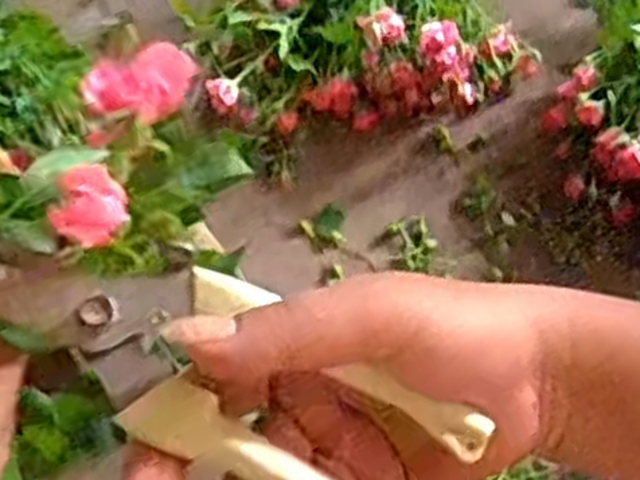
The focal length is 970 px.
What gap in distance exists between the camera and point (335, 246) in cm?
104.1

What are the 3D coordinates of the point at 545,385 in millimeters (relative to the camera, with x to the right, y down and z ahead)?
(73, 47, 309)

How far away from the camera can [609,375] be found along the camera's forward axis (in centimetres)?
31.1

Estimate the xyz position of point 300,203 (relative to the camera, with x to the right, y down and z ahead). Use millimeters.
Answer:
(-15, -39, 1055)

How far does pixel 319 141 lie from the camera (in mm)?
1049

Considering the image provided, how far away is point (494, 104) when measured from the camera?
3.400 ft

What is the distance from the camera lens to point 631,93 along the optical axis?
949mm

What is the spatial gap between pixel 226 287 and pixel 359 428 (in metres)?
0.065

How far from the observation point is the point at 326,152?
1.048 meters

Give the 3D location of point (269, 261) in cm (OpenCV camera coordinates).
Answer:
(-4.6, 2.2, 106.2)

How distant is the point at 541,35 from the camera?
110.1 centimetres

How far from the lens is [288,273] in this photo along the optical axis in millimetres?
1062

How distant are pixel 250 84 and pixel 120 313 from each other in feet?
2.547

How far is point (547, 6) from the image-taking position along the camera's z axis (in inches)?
43.60
